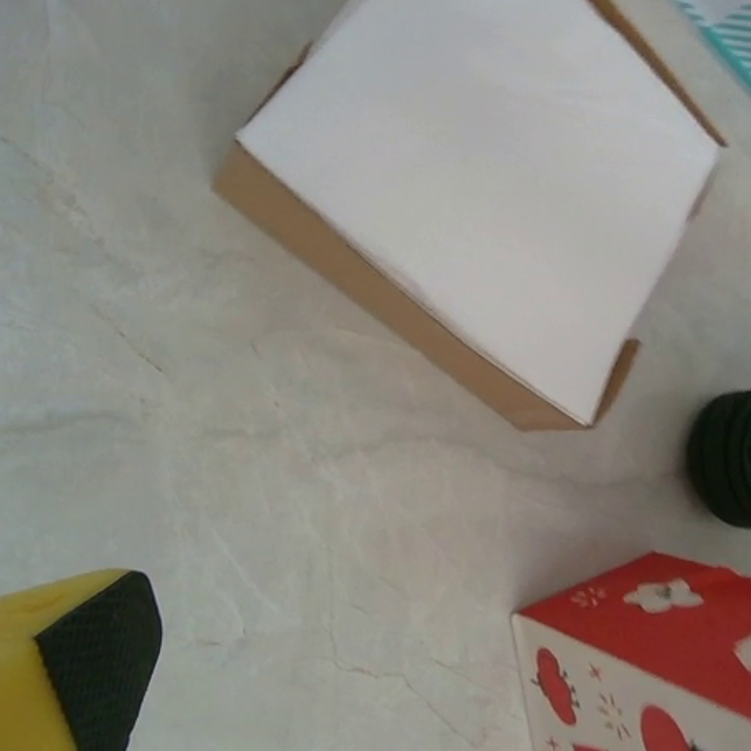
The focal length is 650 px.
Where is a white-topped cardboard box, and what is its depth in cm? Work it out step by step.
Location: (479, 174)
Opposite edges: (327, 28), (655, 284)
Size in pixels = sqrt((655 - 327)^2 + (284 - 28)^2) = 416 px
True size: about 20.3 cm
Depth = focal length * true size / size in pixels = 650 * 20.3 / 416 = 31.7 cm
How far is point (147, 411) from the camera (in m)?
0.273
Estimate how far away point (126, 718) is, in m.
0.086
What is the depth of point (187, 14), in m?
0.296
